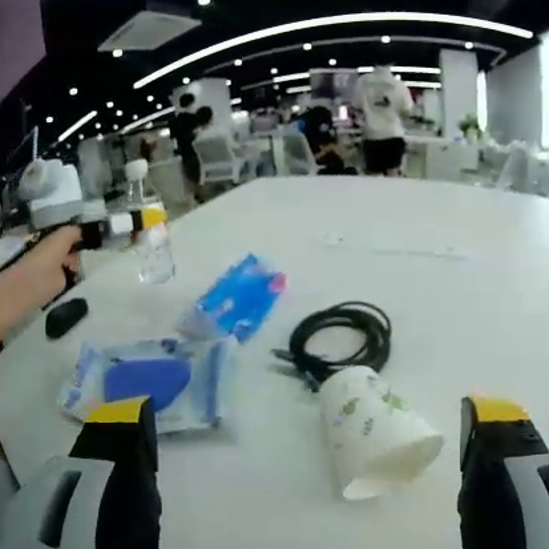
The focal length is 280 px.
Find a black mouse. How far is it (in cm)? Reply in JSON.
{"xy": [65, 315], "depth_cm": 33.5}
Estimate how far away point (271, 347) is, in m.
0.291
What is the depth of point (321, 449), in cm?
18.7
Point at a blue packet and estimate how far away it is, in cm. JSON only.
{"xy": [238, 295], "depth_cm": 34.2}
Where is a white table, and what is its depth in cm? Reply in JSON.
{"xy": [513, 271], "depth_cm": 36.0}
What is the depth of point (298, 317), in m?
0.332
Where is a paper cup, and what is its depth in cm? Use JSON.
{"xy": [376, 431], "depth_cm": 13.9}
